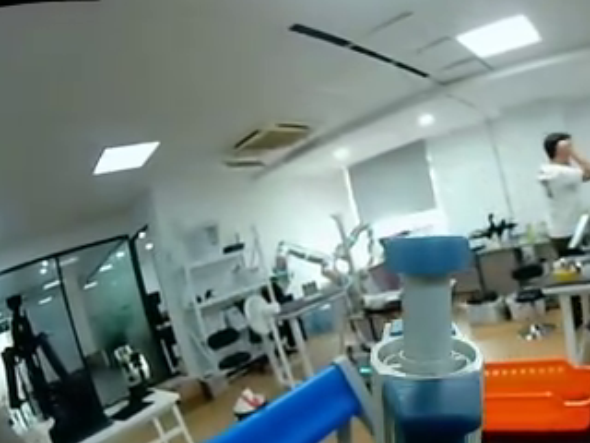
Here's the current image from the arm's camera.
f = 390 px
Give the 3D distance separating pixel (253,299) and pixel (299,200).
(A) 319 cm
(B) 187 cm
A
Let me know the depth of pixel (253,299).
(A) 1005 cm
(B) 1774 cm
(C) 569 cm
(D) 322 cm
D
Tell me: pixel (244,146) or pixel (299,200), which is nearer the camera?
(A) pixel (299,200)
(B) pixel (244,146)
B
What's the distance from my viewpoint to pixel (141,168)?
(A) 415 cm
(B) 773 cm
(C) 223 cm
A
So how far away from us is pixel (152,403) in this picture?
(A) 364 cm
(B) 78 cm
(C) 169 cm
C
Camera-to-pixel (270,246) range?
(A) 1057 cm
(B) 1972 cm
(C) 567 cm
C
At what distance from the camera does pixel (583,342) appear?
(A) 347 cm
(B) 211 cm
(C) 128 cm
B
how far apart pixel (270,246) and pixel (583,342)
(A) 1971 cm
(B) 430 cm
(C) 4222 cm
(D) 920 cm
B
